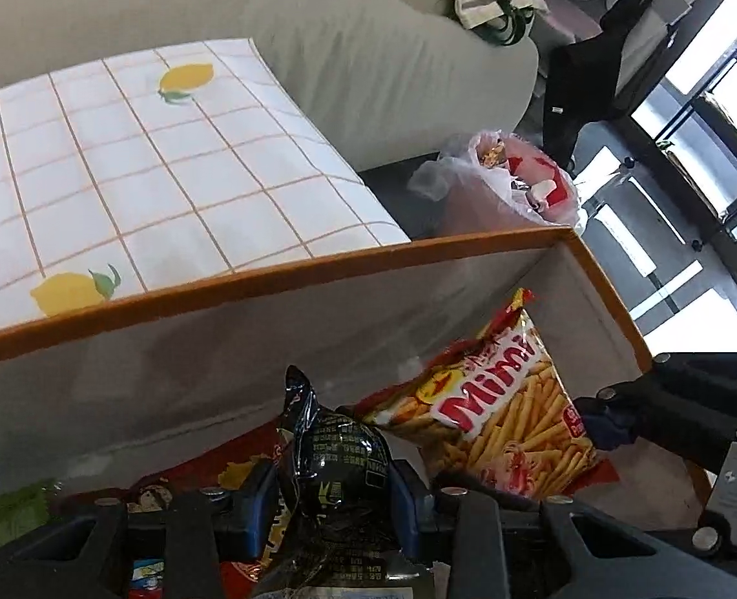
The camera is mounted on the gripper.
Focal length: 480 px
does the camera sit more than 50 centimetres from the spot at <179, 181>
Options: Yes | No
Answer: No
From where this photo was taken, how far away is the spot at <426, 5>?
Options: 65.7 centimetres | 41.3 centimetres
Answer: 65.7 centimetres
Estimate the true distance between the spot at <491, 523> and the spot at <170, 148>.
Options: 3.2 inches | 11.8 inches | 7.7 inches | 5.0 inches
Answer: 11.8 inches
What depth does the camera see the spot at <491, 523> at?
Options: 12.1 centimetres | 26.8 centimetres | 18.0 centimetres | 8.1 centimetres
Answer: 8.1 centimetres
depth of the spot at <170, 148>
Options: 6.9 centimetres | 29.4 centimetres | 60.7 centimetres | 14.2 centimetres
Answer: 29.4 centimetres
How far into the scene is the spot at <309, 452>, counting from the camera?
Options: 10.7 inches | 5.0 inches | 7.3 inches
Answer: 5.0 inches
